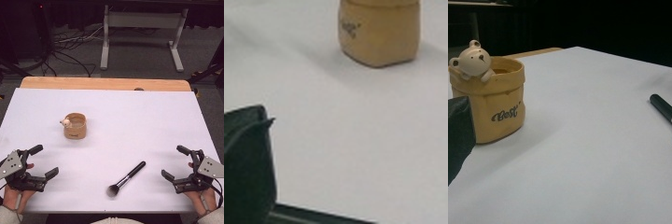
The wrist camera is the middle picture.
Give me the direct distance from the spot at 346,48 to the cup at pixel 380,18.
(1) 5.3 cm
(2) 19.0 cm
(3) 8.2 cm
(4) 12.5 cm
(1)
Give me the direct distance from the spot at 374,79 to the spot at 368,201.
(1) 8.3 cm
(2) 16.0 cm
(2)
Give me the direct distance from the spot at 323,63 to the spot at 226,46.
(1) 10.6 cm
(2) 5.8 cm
(1)
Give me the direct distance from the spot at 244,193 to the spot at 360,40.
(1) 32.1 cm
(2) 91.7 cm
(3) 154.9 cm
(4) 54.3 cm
(1)
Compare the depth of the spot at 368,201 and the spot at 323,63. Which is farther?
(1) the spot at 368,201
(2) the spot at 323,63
(2)
